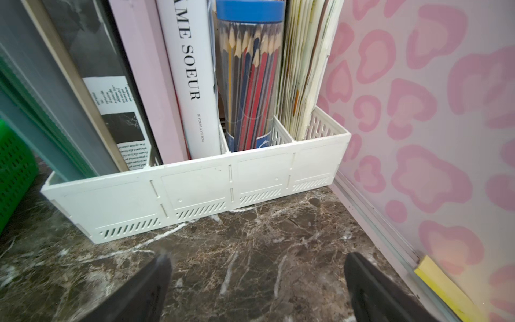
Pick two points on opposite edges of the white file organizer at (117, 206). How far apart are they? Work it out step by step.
Actual size ≈ 32.5 cm
Edges: (60, 210), (350, 137)
Size in the image = √((350 − 60)² + (210 − 137)²) = 299 px
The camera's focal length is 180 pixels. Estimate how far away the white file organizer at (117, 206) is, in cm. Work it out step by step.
Distance = focal length × actual size ÷ size in the image = 180 × 32.5 ÷ 299 = 19.6 cm
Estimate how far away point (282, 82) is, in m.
0.255
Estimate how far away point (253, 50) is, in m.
0.176
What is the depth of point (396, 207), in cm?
29.3
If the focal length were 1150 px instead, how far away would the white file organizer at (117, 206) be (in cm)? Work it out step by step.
Distance = focal length × actual size ÷ size in the image = 1150 × 32.5 ÷ 299 = 125.0 cm
